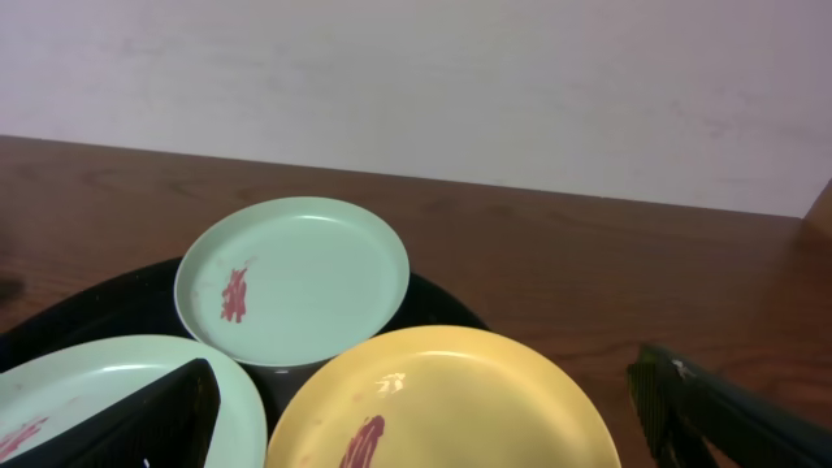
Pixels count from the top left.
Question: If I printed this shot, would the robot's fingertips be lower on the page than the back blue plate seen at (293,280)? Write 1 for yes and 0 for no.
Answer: 1.

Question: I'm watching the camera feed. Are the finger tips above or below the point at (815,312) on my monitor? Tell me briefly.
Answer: In the photo, the finger tips are below the point at (815,312).

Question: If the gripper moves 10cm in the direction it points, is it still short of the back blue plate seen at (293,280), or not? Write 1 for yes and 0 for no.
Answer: 1

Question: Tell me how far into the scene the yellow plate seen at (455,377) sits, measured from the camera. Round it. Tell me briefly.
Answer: The yellow plate seen at (455,377) sits about 28cm away.

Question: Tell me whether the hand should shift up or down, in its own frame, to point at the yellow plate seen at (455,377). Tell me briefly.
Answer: Move the gripper down.

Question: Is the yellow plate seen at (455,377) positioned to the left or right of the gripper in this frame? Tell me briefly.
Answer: Hmm, right.

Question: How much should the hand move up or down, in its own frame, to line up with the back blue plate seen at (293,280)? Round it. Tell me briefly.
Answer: It's 11cm down.

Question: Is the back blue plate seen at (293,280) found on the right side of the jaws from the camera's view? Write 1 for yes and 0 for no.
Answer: 0

